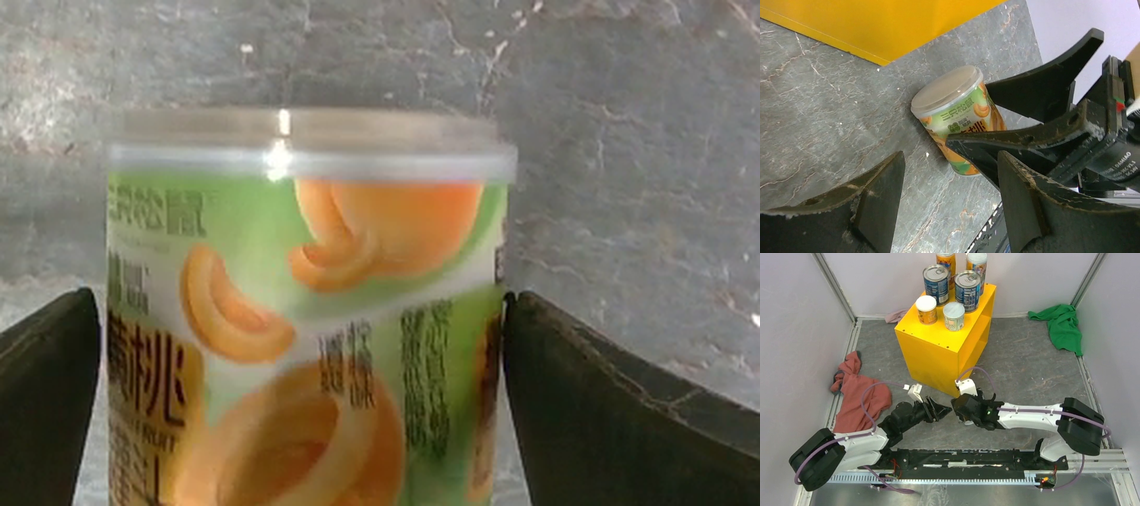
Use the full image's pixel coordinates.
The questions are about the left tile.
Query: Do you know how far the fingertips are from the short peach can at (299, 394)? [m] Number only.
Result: 0.031
